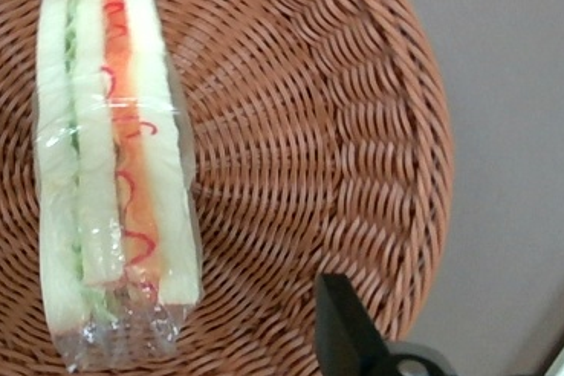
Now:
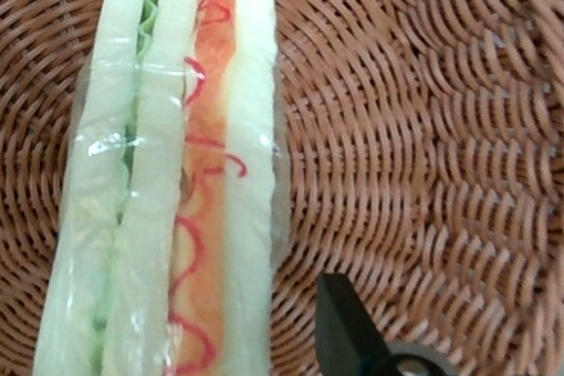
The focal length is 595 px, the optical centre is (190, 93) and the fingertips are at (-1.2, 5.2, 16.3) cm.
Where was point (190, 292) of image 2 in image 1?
[132, 213]
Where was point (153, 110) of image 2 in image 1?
[85, 107]
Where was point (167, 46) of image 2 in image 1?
[86, 62]
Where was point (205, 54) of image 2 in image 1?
[112, 60]
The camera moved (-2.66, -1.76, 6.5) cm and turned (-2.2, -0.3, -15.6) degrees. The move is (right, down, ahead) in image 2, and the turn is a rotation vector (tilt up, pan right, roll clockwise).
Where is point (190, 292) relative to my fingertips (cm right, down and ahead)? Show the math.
Same point in image 1: (132, 213)
Lens distortion: small
Corrected for the turn = (132, 213) rotated by (2.2, 0.3, 15.6) degrees = (109, 170)
Shift in y = 170 - 292 = -122 px
Pixels from centre = 170 - 93 = 77 px
Depth = (focal length * move down - pixels from centre * move ahead) / shift = (595 * (-1.76) - 77 * 6.5) / (-122) = (-1047.2 - 500.5) / (-122) = -1547.7 / (-122) = 12.7 cm
Right of the camera = (x - centre x) * depth / focal length = (190 - 190) * 12.7 / 595 = 0.0 cm
Down from the camera = (y - centre y) * depth / focal length = (292 - 93) * 12.7 / 595 = 4.2 cm
Offset = (right, down, depth) - fingertips = (0.0, 4.2, 12.7) - (-1.2, 5.2, 16.3) = (1.2, -1.0, -3.6) cm
Is that point where the fingertips would close? maybe
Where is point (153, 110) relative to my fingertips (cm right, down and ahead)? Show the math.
Same point in image 1: (85, 107)
Lens distortion: small
Corrected for the turn = (85, 107) rotated by (2.2, 0.3, 15.6) degrees = (91, 56)
Shift in x = 91 - 153 = -62 px
Pixels from centre = 91 - 190 = -99 px
Depth = (focal length * move right - pixels from centre * move ahead) / shift = (595 * (-2.66) - (-99) * 6.5) / (-62) = (-1582.7 - (-643.5)) / (-62) = -939.2 / (-62) = 15.1 cm
Right of the camera = (x - centre x) * depth / focal length = (153 - 190) * 15.1 / 595 = -0.9 cm
Down from the camera = (y - centre y) * depth / focal length = (110 - 93) * 15.1 / 595 = 0.4 cm
Offset = (right, down, depth) - fingertips = (-0.9, 0.4, 15.1) - (-1.2, 5.2, 16.3) = (0.3, -4.8, -1.2) cm
Is that point where the fingertips would close? no
